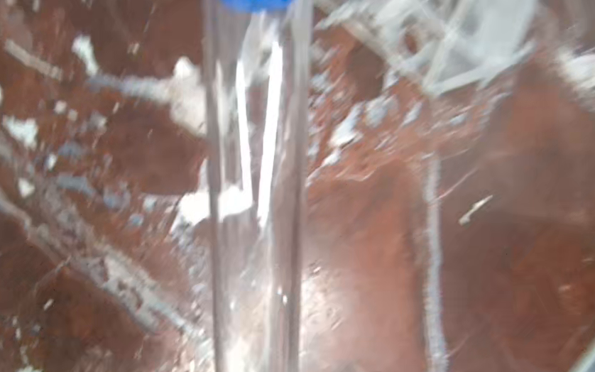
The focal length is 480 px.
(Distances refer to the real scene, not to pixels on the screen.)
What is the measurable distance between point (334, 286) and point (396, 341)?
0.033 metres

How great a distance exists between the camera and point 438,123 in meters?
0.192

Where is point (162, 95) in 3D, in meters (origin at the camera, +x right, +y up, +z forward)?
(-0.043, 0.026, 0.151)

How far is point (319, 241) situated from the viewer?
170 mm

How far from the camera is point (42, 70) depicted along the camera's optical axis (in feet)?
0.449

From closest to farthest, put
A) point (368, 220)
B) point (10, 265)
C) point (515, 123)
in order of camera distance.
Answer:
point (10, 265) < point (368, 220) < point (515, 123)

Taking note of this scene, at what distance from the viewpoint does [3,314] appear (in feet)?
0.426

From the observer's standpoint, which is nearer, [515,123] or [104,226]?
[104,226]

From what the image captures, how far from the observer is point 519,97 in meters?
0.208

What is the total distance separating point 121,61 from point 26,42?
0.027m

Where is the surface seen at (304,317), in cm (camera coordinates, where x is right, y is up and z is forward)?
(0.2, -4.4, 16.7)

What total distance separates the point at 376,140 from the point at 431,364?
8.4 centimetres

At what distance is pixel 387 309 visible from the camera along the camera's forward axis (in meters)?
0.180

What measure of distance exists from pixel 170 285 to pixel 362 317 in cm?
7.2

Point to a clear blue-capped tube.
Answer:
(256,234)

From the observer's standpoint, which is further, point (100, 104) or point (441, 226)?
point (441, 226)

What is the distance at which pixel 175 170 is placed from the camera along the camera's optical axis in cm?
15.1

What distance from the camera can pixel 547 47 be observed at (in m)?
0.215
